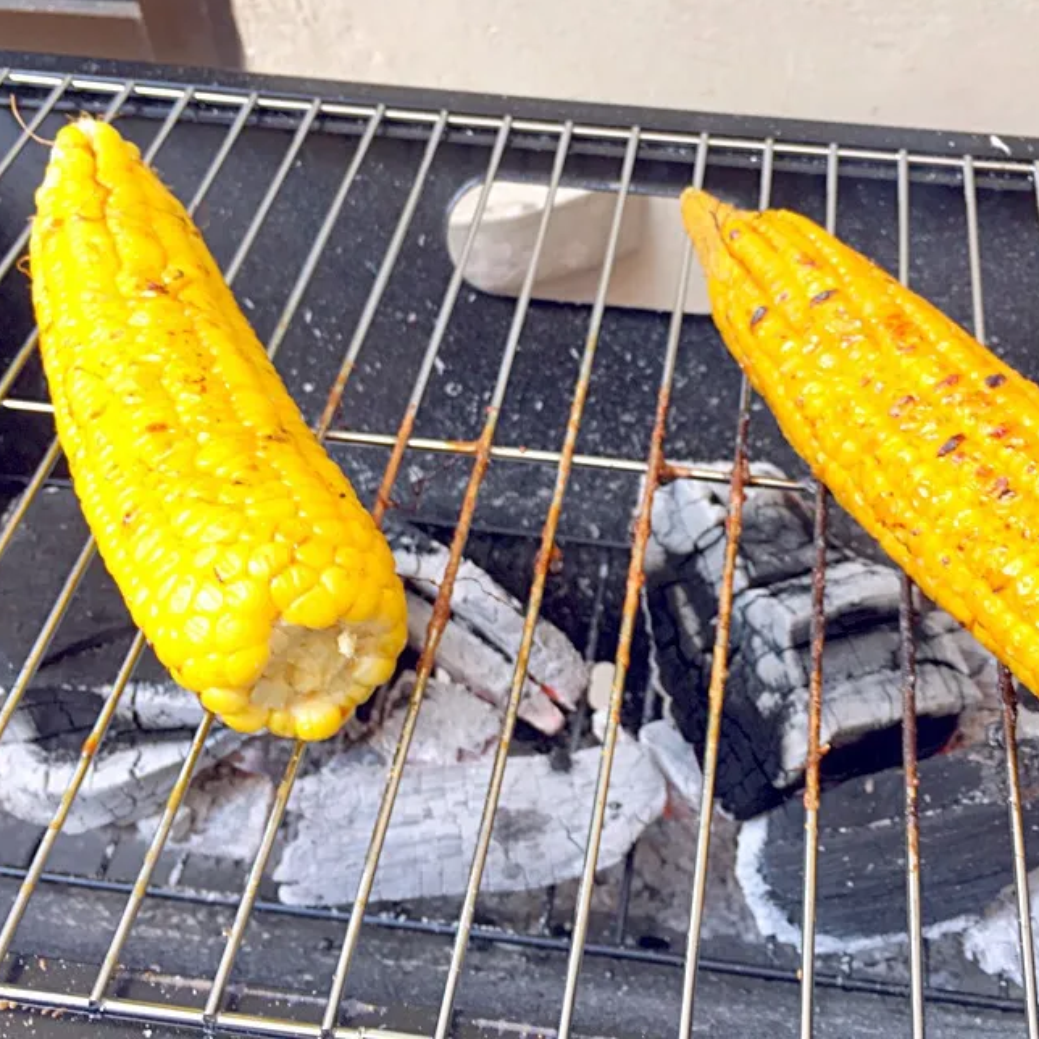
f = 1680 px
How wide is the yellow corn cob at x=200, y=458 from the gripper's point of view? 0.056 m
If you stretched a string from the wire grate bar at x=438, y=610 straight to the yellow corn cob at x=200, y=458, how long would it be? 0.073 m
